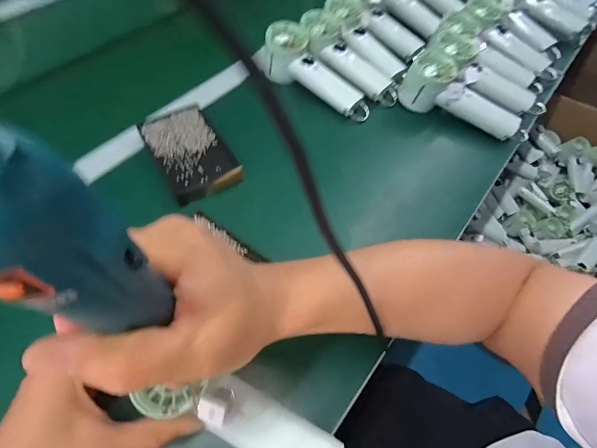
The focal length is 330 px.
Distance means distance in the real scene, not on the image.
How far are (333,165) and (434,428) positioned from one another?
444 mm

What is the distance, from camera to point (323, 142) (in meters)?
0.567

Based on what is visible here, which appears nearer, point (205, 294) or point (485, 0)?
point (205, 294)

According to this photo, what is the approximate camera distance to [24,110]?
58.6 cm

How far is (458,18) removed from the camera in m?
0.540

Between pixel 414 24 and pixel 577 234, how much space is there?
799mm

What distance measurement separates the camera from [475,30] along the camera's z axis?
1.729 ft

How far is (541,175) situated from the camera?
1.071 m

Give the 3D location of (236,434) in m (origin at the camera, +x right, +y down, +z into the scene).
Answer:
(-0.046, 0.158, 0.243)

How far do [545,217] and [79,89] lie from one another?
49.83 inches

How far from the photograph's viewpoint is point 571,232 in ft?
3.186

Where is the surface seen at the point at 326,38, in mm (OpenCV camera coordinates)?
(44, -295, 519)

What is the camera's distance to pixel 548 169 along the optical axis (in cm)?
107.2

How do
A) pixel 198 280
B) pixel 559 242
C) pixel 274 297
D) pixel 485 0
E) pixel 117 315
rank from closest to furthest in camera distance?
pixel 117 315, pixel 198 280, pixel 274 297, pixel 485 0, pixel 559 242

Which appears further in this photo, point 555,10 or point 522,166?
point 522,166

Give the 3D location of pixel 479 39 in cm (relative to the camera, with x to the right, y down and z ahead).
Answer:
(29.0, -29.6, 52.2)

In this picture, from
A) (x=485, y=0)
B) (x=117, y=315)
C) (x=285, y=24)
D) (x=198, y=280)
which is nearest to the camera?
(x=117, y=315)

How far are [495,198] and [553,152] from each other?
0.954ft

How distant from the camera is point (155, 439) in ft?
0.758

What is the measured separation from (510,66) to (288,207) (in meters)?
0.440

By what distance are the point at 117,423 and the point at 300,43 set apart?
1.666ft

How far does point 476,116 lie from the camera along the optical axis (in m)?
0.479

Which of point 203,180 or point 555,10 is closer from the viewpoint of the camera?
point 203,180
